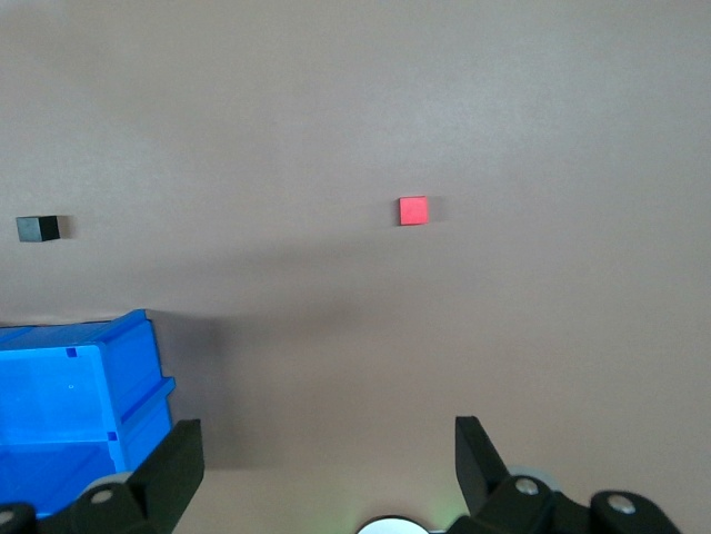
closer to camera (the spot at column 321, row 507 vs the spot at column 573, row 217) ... the spot at column 573, row 217
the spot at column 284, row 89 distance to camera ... 58 cm
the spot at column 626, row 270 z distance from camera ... 59 cm
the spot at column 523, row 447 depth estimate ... 66 cm
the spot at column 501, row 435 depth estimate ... 66 cm
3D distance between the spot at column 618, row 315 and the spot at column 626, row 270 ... 6 cm
